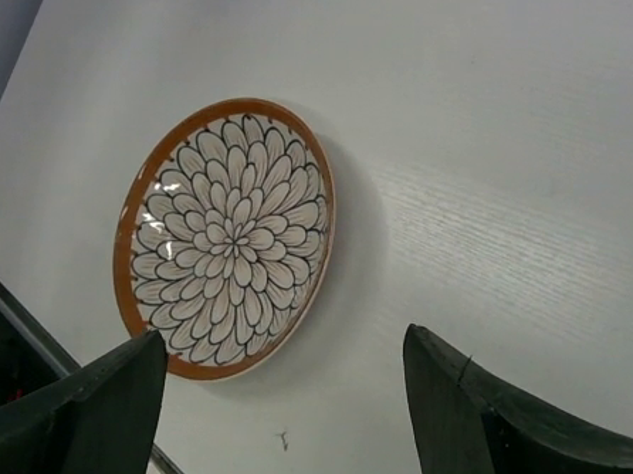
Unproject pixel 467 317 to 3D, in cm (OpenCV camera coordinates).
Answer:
(8.6, 4.6, 32.0)

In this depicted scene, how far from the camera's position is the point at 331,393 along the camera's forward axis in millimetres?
355

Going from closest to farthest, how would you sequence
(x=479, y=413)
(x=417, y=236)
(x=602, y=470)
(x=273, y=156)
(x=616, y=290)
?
1. (x=602, y=470)
2. (x=479, y=413)
3. (x=616, y=290)
4. (x=417, y=236)
5. (x=273, y=156)

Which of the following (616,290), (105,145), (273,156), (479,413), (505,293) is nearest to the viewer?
(479,413)

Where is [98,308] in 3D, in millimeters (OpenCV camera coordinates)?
(-197, 65, 499)

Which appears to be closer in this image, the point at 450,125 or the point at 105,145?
the point at 450,125

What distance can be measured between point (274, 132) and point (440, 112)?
0.119 m

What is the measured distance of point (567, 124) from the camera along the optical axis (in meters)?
0.315

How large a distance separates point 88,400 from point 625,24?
0.331 m

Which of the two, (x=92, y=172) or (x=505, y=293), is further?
(x=92, y=172)

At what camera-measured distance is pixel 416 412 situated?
134 millimetres

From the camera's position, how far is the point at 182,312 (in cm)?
43.1

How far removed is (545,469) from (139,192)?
43.3cm

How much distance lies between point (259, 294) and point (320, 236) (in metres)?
0.066

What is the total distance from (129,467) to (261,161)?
32.9cm

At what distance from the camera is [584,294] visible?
29.0 centimetres

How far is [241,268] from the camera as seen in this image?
0.412 m

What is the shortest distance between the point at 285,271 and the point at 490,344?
0.479 feet

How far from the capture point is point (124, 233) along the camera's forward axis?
1.482 feet

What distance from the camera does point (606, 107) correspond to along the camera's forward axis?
306 millimetres

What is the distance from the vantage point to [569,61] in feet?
1.056

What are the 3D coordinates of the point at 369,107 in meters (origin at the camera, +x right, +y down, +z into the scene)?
(0.036, -0.088, 0.387)

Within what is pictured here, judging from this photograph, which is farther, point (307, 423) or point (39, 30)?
point (39, 30)
